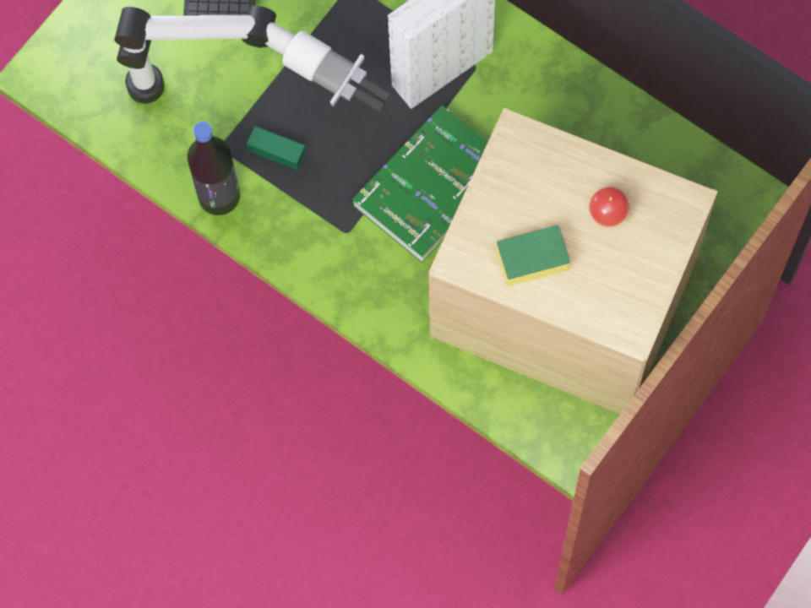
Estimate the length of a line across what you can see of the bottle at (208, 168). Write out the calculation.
True span ≈ 7.2 cm
Edge pixels: (191, 173), (232, 163)
Span in pixels = √((232 − 191)² + (173 − 163)²) = 42 px
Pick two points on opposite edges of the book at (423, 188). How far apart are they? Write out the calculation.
True span ≈ 24.7 cm
Edge pixels: (386, 233), (472, 130)
Span in pixels = √((472 − 386)² + (233 − 130)²) = 134 px
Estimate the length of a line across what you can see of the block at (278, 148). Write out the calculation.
True span ≈ 10.2 cm
Edge pixels: (250, 137), (302, 158)
Span in pixels = √((302 − 250)² + (158 − 137)²) = 56 px
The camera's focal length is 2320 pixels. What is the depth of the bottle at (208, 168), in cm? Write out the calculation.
Depth = focal length × true span ÷ span in pixels = 2320 × 7.2 ÷ 42 = 397.7 cm
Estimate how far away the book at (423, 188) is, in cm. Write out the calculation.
Depth = focal length × true span ÷ span in pixels = 2320 × 24.7 ÷ 134 = 427.6 cm
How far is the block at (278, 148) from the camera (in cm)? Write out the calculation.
Depth = focal length × true span ÷ span in pixels = 2320 × 10.2 ÷ 56 = 422.6 cm
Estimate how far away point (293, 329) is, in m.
4.83
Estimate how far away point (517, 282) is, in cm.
373.6
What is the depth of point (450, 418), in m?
4.76
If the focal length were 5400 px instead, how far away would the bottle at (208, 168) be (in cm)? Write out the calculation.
Depth = focal length × true span ÷ span in pixels = 5400 × 7.2 ÷ 42 = 925.7 cm
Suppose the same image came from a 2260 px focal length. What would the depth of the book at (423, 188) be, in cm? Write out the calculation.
Depth = focal length × true span ÷ span in pixels = 2260 × 24.7 ÷ 134 = 416.6 cm
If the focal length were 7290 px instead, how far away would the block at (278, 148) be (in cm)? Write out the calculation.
Depth = focal length × true span ÷ span in pixels = 7290 × 10.2 ÷ 56 = 1327.8 cm
